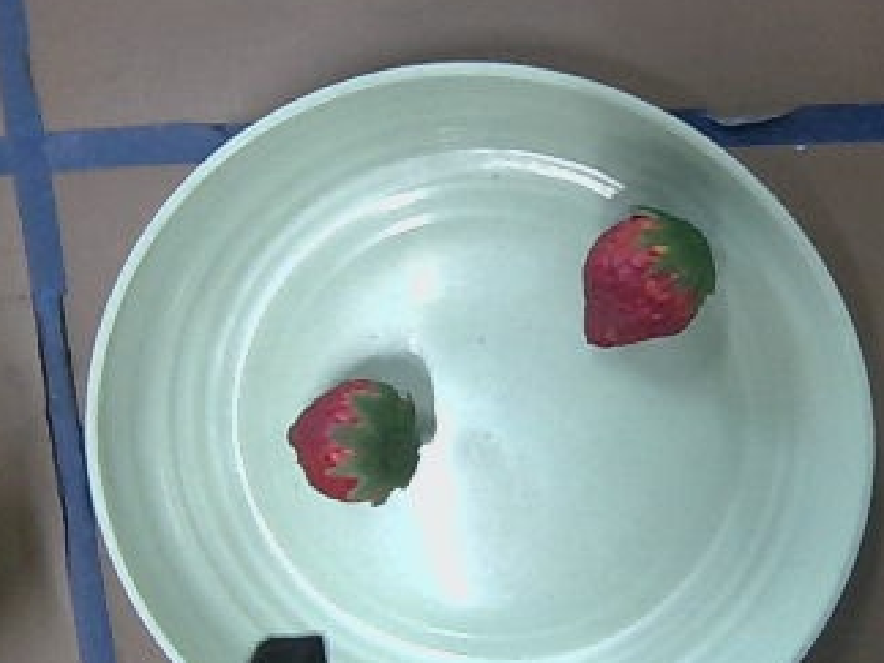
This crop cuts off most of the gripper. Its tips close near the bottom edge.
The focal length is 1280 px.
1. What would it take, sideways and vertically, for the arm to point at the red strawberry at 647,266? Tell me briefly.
That's 0.8 cm to the left and 2.8 cm up.
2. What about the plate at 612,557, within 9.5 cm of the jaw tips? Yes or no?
no
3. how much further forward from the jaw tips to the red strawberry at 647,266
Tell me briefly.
Roughly 15.0 cm ahead of the tips.
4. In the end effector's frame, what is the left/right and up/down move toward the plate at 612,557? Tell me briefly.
Shift 1.7 cm to the left and 5.6 cm down.
